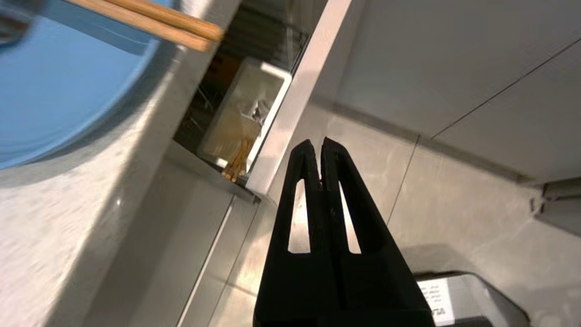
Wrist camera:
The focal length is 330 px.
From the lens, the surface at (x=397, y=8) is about 52.5 centimetres away.
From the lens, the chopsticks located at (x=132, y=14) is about 17.7 centimetres away.
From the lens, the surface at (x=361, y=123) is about 105.1 centimetres away.
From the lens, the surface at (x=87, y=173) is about 19.7 centimetres away.
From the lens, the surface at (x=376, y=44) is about 62.6 centimetres away.
